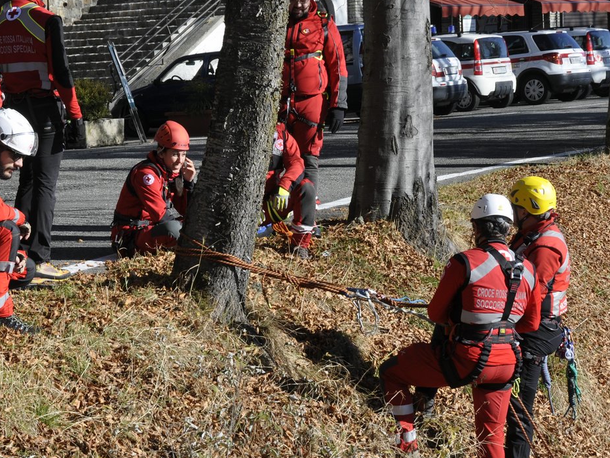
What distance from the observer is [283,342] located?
6341 mm

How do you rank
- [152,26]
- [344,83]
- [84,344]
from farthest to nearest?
[152,26] > [344,83] > [84,344]

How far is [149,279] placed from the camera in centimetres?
660

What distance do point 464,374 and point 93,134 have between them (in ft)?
44.4

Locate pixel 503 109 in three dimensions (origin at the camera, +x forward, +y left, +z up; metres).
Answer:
(26.02, -4.75, 2.87)

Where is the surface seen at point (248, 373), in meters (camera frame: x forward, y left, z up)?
(5.80, 0.30, -0.78)

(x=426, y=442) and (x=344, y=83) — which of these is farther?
(x=344, y=83)

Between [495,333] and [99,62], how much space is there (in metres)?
21.4

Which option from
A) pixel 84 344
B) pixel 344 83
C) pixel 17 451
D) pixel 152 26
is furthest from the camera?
pixel 152 26

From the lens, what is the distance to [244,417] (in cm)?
532

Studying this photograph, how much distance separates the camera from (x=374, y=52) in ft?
29.1

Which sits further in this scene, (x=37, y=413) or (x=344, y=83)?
(x=344, y=83)

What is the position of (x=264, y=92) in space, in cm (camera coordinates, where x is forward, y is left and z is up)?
(641, 24, 81)

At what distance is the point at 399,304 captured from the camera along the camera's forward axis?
6.36 m

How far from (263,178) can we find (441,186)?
5812 millimetres

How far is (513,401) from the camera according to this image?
260 inches

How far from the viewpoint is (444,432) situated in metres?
6.33

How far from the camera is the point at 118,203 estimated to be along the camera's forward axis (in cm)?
777

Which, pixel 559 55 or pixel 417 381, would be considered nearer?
pixel 417 381

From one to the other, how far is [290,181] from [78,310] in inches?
92.8

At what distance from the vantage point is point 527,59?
27.9 m

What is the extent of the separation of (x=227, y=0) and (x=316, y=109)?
194 cm

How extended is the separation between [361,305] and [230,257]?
1209mm
